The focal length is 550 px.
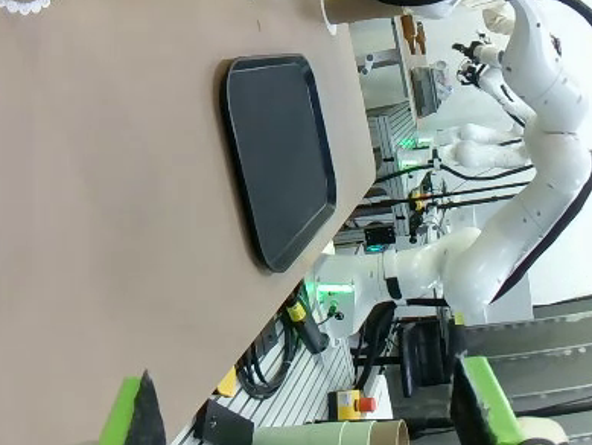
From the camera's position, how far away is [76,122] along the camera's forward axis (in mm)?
375

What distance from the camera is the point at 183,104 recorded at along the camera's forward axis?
0.520m

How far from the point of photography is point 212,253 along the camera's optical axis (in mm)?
546

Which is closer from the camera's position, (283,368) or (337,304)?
(283,368)

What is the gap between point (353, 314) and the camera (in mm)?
1206

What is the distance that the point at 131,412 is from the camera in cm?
11.5

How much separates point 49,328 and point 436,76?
2.593 meters

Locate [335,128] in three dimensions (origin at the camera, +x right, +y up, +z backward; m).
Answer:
(0.073, 0.173, -1.012)

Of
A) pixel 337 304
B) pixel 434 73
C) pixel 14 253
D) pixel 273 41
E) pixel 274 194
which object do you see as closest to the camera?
pixel 14 253

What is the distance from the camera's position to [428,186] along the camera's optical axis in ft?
8.990

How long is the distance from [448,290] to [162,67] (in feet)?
2.657

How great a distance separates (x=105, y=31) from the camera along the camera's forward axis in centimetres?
41.2

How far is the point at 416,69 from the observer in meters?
2.472

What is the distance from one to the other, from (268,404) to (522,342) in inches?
155.75

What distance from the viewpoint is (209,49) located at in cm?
57.9

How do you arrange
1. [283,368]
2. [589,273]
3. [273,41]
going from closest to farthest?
[273,41] < [283,368] < [589,273]

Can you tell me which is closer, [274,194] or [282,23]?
[274,194]

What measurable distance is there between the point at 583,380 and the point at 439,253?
141.31 inches

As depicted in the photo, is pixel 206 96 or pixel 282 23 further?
pixel 282 23

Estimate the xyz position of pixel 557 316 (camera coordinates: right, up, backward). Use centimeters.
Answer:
(226.4, -84.3, -438.8)

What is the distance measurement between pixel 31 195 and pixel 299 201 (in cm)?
47.4

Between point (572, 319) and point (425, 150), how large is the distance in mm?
2618

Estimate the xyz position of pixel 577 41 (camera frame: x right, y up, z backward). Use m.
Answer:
(1.676, 1.058, -2.862)
